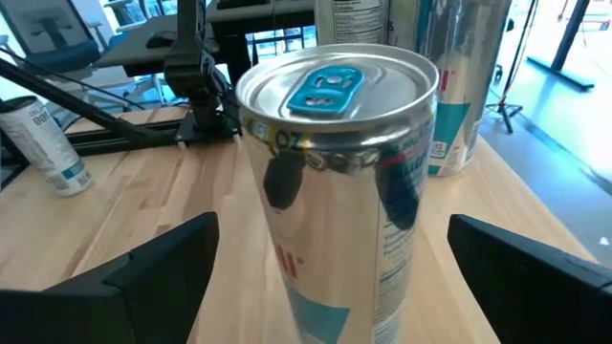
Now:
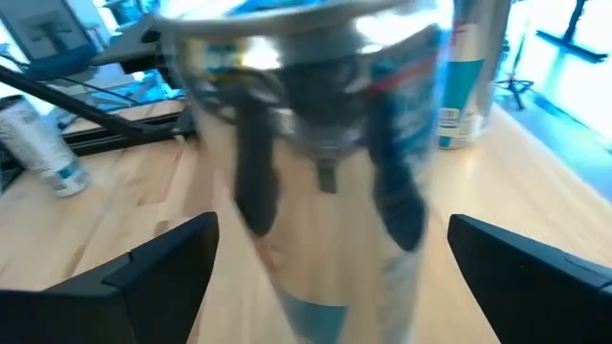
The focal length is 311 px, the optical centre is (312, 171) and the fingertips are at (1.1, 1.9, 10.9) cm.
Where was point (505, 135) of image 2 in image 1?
[488, 166]
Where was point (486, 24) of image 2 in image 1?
[474, 73]
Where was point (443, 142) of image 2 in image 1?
[433, 170]
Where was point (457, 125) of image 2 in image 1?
[445, 156]
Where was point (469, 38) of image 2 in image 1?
[459, 82]
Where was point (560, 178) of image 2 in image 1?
[528, 205]
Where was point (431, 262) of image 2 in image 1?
[417, 277]
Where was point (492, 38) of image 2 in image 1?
[479, 85]
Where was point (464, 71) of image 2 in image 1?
[452, 112]
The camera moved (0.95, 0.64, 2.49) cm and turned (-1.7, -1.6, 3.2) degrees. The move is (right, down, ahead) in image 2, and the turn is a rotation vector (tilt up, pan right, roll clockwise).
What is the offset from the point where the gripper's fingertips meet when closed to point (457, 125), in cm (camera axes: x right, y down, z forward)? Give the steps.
In image 1: (445, 156)
Lens distortion: small
Corrected for the turn = (445, 156) rotated by (1.7, 1.6, -3.2) degrees = (454, 139)
Shift in y = 139 − 125 = 14 px
Pixels from centre = 139 − 171 = -32 px
Depth = (focal length × move down − pixels from centre × move ahead) ÷ shift = (311 × 0.64 − (-32) × 2.49) ÷ 14 = (199.04 − (-79.68)) ÷ 14 = 278.72 ÷ 14 = 19.9 cm
Right of the camera = (x − centre x) × depth ÷ focal length = (457 − 312) × 19.9 ÷ 311 = 9.3 cm
Down from the camera = (y − centre y) × depth ÷ focal length = (125 − 171) × 19.9 ÷ 311 = -2.9 cm
Offset = (right, down, depth) − fingertips = (9.3, -2.9, 19.9) − (1.1, 1.9, 10.9) = (8.2, -4.8, 9.0) cm
Would the fingertips close on that exact spot? no
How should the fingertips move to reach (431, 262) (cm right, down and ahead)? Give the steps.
In image 1: (417, 277)
Lens distortion: small
Corrected for the turn = (417, 277) rotated by (1.7, 1.6, -3.2) degrees = (431, 262)
Shift in x = 431 − 431 = 0 px, too small to triangulate
Depth by eye ≈ 15.7 cm
Right of the camera = (x − centre x) × depth ÷ focal length = (431 − 312) × 15.7 ÷ 311 = 6.0 cm
Down from the camera = (y − centre y) × depth ÷ focal length = (262 − 171) × 15.7 ÷ 311 = 4.6 cm
Offset = (right, down, depth) − fingertips = (6.0, 4.6, 15.7) − (1.1, 1.9, 10.9) = (4.9, 2.7, 4.8) cm
Would the fingertips close on that exact spot? no
